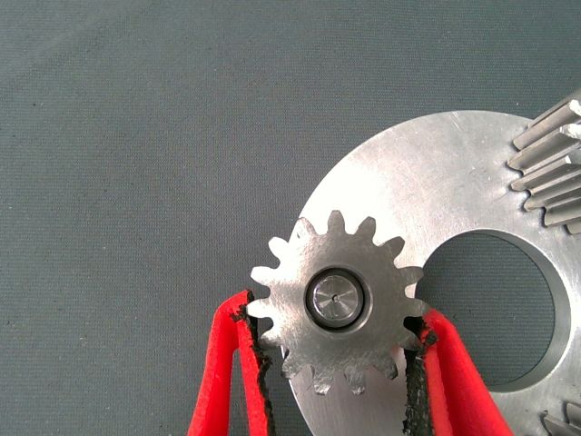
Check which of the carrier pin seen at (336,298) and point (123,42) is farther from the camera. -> Point (123,42).
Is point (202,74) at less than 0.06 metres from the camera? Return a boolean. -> False
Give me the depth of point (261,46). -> 0.143 metres.
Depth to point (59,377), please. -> 0.116 metres.
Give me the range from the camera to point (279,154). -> 0.134 metres.
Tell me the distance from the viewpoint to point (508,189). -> 0.122 metres.
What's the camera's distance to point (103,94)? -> 0.136 metres.
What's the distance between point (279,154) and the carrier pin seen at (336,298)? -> 0.070 metres.
